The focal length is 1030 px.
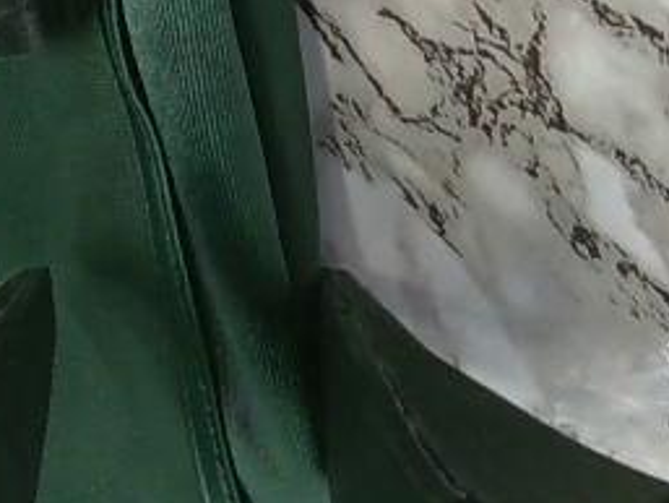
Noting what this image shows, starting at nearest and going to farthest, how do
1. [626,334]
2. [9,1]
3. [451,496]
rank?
[451,496] → [9,1] → [626,334]

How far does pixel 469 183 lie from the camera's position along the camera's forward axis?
136 mm

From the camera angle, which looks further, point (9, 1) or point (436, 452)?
point (9, 1)

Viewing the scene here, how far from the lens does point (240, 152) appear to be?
0.135m

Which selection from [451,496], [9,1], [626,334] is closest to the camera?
[451,496]

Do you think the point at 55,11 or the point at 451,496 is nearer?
the point at 451,496

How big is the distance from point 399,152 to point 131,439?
6.7 centimetres

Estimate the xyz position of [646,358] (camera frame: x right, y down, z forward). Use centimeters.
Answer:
(4.0, 1.4, 14.0)

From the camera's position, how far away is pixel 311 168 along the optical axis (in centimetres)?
14.1

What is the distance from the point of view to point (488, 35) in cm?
12.4

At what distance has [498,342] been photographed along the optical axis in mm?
148

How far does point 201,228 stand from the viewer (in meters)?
0.140

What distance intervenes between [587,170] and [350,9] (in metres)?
0.035

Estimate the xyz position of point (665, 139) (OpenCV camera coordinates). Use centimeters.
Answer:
(3.8, -1.3, 12.3)

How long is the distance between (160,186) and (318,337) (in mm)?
32

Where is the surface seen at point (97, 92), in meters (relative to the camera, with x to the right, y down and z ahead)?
(-0.033, -0.022, 0.138)

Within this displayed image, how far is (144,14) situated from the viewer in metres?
0.126

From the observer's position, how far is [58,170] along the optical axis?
14.8 cm

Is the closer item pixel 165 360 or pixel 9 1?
pixel 9 1

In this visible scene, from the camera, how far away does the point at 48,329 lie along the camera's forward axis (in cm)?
14.3

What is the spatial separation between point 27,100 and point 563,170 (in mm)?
75

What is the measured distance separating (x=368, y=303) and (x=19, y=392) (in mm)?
45
